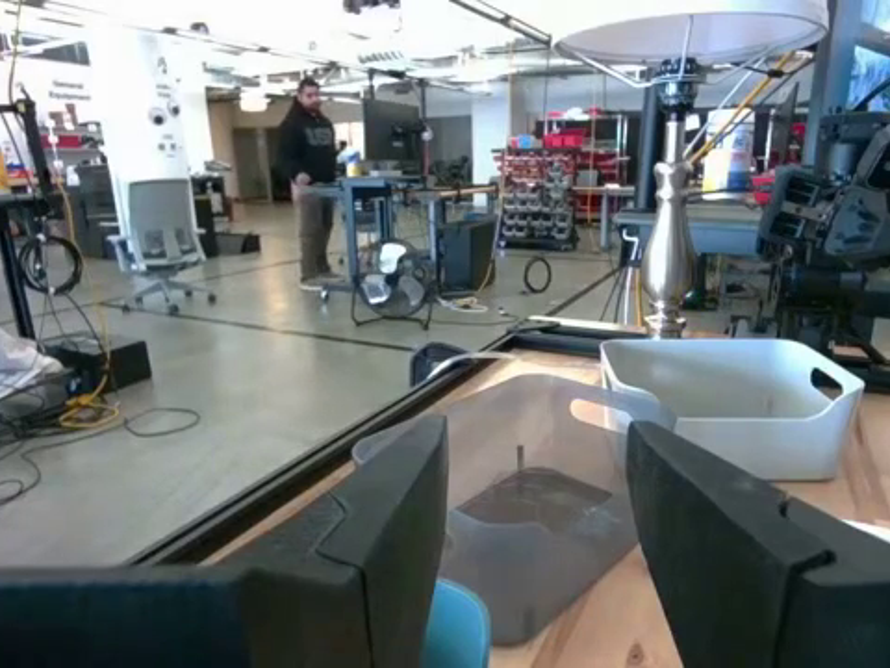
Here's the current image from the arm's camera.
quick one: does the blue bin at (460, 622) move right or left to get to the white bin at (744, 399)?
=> Right
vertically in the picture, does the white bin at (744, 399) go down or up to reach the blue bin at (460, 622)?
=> Down
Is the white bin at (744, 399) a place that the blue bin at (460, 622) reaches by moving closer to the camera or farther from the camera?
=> Farther
